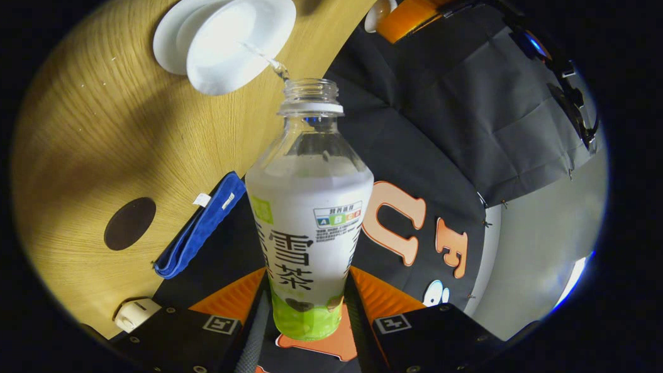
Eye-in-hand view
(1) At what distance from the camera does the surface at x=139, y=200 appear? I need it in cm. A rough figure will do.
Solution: 14 cm
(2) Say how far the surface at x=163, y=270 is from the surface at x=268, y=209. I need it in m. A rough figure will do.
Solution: 0.38 m
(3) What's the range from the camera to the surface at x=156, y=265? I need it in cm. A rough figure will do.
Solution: 25 cm
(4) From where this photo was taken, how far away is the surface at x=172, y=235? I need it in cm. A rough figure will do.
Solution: 29 cm
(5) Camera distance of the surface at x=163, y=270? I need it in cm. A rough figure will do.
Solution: 25 cm
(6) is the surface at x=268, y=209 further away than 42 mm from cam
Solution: Yes
